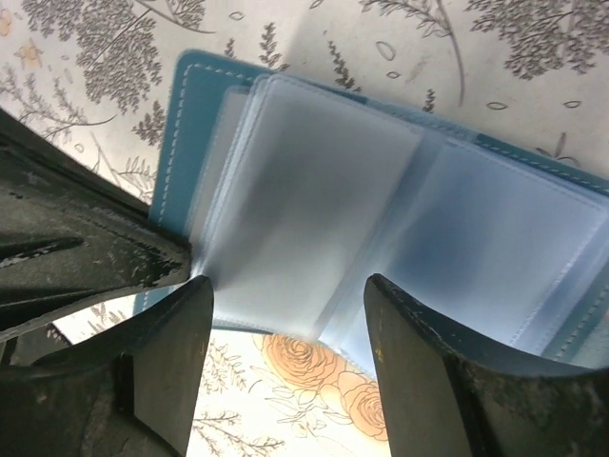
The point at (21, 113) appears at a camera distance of 0.242 m.
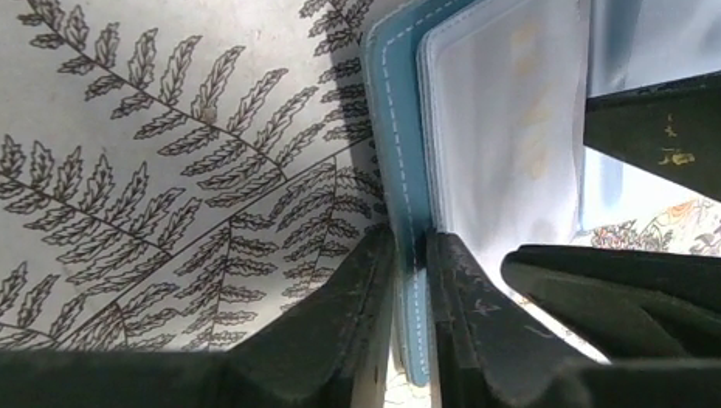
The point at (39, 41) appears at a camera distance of 0.091 m.
